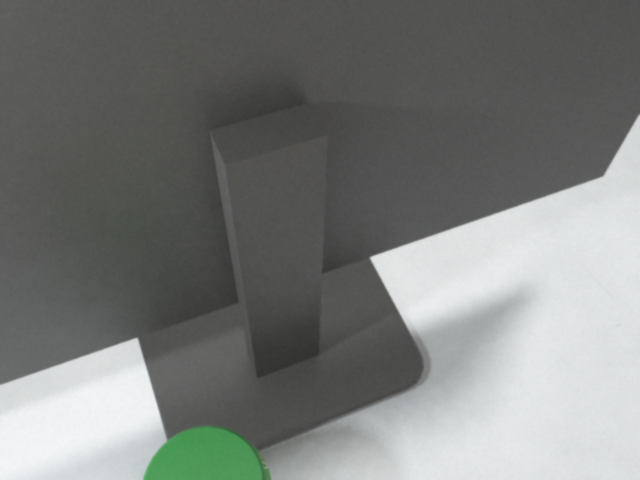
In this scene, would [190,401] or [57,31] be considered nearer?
[57,31]

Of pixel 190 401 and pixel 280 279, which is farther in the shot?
pixel 190 401

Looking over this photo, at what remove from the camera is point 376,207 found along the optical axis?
46.6cm

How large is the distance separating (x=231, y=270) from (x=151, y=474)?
0.454ft

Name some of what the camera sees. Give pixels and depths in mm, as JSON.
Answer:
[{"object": "monitor", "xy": [227, 179], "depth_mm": 337}]

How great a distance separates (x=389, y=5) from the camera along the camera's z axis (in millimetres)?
324

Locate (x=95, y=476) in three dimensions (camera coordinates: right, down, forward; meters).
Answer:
(-0.173, 0.183, 0.515)

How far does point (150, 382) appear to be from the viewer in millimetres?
550

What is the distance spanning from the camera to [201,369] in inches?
21.86

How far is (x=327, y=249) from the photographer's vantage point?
0.485 meters

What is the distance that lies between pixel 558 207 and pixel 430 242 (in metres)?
0.140

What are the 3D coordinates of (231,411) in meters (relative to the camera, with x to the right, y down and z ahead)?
(-0.071, 0.138, 0.536)

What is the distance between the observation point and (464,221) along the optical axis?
535 millimetres

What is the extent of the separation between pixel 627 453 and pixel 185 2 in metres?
0.478

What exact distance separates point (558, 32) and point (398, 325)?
0.926 feet

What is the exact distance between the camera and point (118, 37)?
0.279m

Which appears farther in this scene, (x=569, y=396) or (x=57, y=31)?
(x=569, y=396)

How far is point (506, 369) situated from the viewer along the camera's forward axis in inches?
22.49
